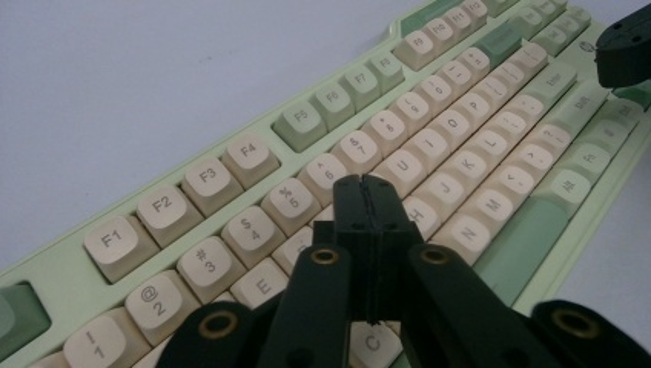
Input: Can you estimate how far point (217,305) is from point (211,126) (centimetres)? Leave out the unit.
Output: 14.7
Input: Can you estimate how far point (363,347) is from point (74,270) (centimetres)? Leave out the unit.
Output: 10.2
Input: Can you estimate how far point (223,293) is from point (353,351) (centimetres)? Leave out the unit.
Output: 4.8
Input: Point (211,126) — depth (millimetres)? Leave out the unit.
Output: 190
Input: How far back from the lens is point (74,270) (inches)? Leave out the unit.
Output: 4.5
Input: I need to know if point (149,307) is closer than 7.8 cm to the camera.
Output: no
